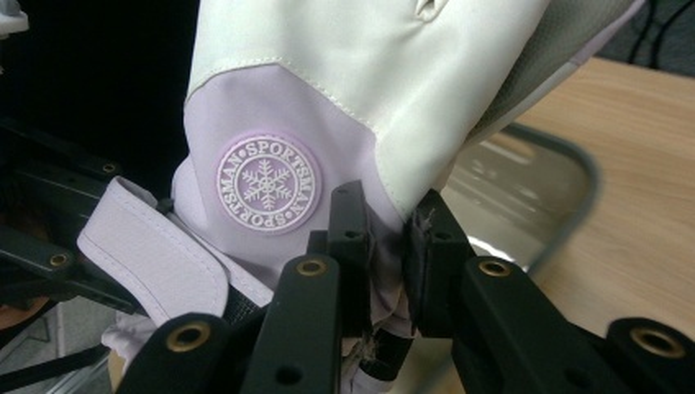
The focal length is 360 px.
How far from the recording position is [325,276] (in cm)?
6.6

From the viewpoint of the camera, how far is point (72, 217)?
6.08 inches

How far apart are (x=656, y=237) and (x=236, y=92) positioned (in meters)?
0.322

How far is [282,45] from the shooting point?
3.40 inches

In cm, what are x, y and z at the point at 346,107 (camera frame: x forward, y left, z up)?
(9.0, 0.0, 2.2)

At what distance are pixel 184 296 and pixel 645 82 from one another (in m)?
0.437

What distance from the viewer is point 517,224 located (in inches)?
12.19

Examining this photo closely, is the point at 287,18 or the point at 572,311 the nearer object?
the point at 287,18

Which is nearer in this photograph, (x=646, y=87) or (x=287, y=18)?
(x=287, y=18)

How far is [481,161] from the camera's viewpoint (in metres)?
0.327

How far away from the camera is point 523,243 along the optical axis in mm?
299

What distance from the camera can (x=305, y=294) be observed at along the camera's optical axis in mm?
61

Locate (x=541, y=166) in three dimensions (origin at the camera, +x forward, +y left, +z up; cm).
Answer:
(26.8, -14.7, 2.3)

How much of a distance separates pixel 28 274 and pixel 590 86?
46.0 centimetres

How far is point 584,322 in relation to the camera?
253mm

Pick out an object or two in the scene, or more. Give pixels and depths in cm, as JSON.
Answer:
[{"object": "round snowflake badge", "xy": [266, 184], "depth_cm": 9.5}]

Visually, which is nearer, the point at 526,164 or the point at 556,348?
the point at 556,348

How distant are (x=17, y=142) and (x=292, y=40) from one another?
153 mm
